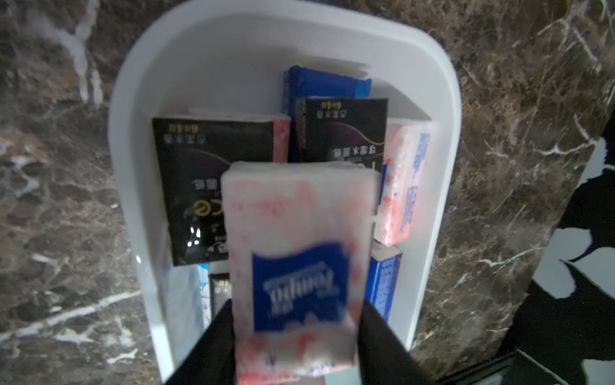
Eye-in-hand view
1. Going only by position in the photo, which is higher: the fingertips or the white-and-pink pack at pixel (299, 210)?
the white-and-pink pack at pixel (299, 210)
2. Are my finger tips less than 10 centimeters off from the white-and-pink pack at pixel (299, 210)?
yes
